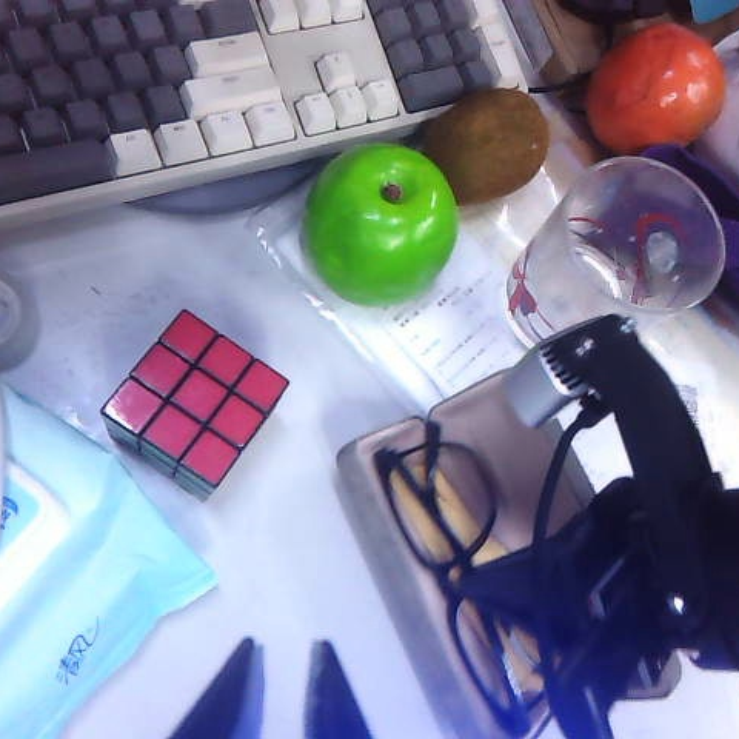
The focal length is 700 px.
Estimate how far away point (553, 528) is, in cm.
35.3
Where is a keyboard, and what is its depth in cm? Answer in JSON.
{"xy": [80, 94], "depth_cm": 33.6}
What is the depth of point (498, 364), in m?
0.396
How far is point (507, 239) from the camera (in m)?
0.421
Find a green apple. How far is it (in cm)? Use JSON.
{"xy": [381, 222], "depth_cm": 32.9}
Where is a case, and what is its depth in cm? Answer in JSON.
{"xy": [364, 493], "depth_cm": 34.6}
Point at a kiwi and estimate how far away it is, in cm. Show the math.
Location: (490, 143)
Edges: (459, 98), (519, 188)
Apparent size = √((519 − 459)² + (188 − 98)²) = 108 px
Real size ≈ 5.8 cm
Depth = focal length × real size ÷ apparent size = 700 × 5.8 ÷ 108 = 37.6 cm
